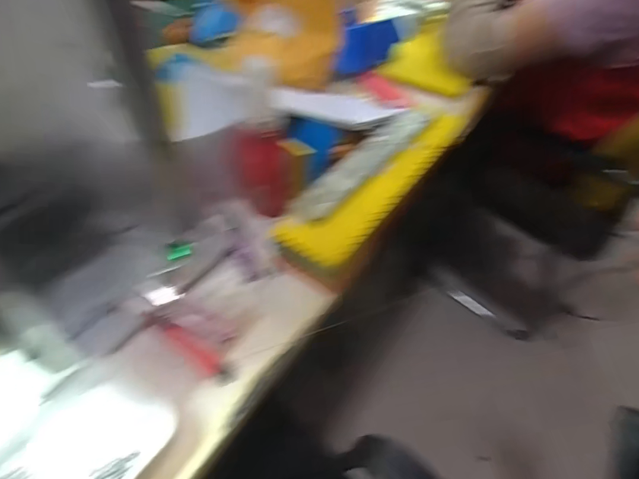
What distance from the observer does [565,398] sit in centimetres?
126.4

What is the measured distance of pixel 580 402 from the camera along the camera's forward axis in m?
1.238

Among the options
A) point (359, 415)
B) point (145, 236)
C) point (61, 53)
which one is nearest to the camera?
point (61, 53)

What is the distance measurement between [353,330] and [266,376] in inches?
29.51

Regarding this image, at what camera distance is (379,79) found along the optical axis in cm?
76.0

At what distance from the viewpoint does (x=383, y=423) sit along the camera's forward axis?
104.5 cm

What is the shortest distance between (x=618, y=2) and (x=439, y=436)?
3.242ft

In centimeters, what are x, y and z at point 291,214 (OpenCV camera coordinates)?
(-3.2, -2.8, 45.0)

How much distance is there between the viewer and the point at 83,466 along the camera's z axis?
315mm

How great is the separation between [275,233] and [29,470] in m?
0.286

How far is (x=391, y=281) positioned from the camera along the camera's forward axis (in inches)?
43.93

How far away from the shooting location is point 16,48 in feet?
1.048

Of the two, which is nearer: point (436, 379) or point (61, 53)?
point (61, 53)

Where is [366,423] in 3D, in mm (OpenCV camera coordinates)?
(121, 475, 1037)

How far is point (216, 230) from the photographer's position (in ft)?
1.530

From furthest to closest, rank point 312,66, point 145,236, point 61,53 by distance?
point 312,66
point 145,236
point 61,53

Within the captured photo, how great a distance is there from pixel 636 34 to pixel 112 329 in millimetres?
863

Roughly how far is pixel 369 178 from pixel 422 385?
79.0cm

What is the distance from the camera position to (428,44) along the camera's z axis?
0.825 metres

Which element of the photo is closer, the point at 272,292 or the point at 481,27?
the point at 272,292

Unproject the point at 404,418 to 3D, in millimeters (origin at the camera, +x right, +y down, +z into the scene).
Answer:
(223, 471, 1058)

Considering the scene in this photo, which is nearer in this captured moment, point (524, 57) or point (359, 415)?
point (524, 57)

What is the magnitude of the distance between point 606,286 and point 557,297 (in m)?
0.153
